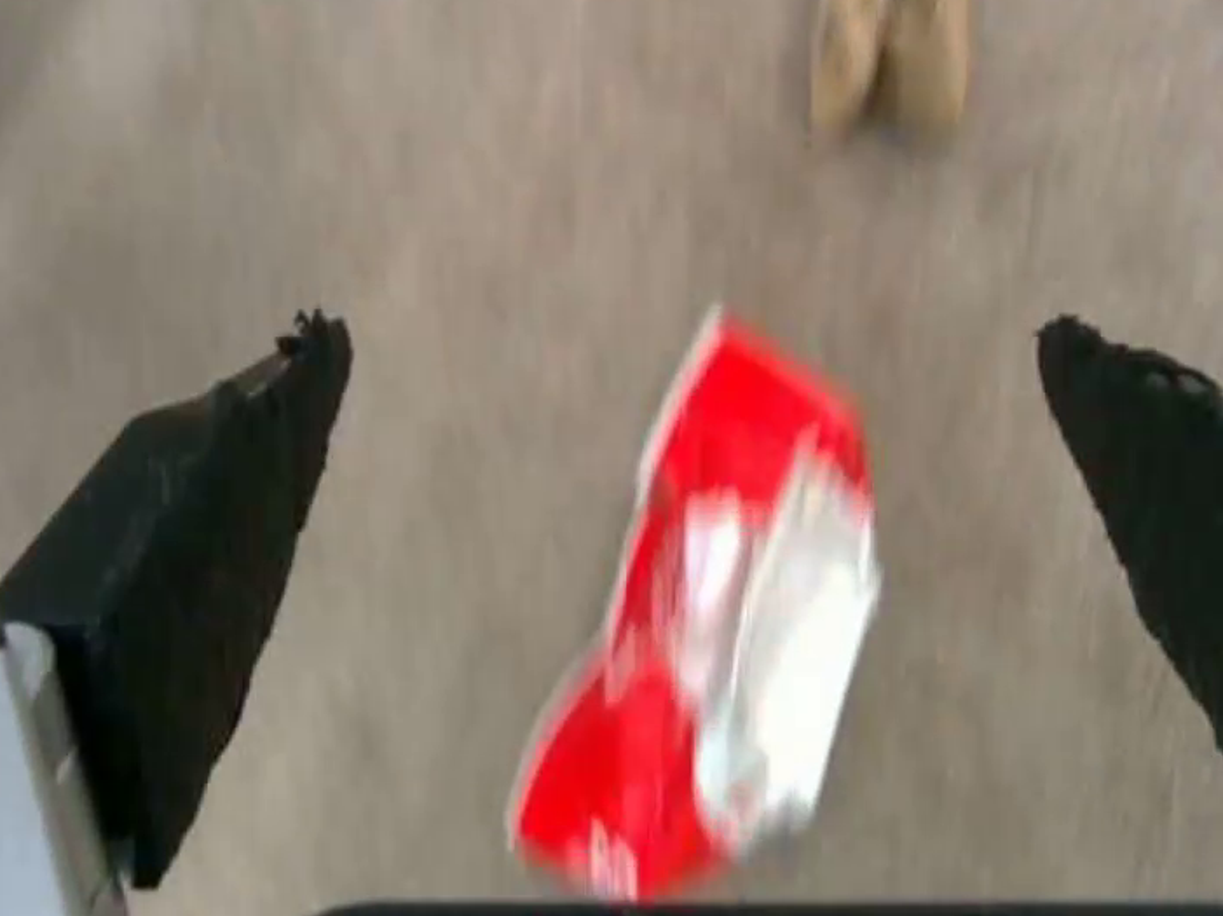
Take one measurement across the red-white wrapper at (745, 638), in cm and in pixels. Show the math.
Real span ≈ 9.0 cm
Edge pixels: (613, 586), (850, 679)
Span in the image = √((850 − 613)² + (679 − 586)²) = 255 px
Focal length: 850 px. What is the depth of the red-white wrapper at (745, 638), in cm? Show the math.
Depth = focal length × real span ÷ span in the image = 850 × 9.0 ÷ 255 = 30.0 cm
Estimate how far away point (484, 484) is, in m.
0.35
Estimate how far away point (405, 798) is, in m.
0.31
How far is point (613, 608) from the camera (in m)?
0.33
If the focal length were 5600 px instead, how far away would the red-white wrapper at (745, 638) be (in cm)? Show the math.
Depth = focal length × real span ÷ span in the image = 5600 × 9.0 ÷ 255 = 197.6 cm
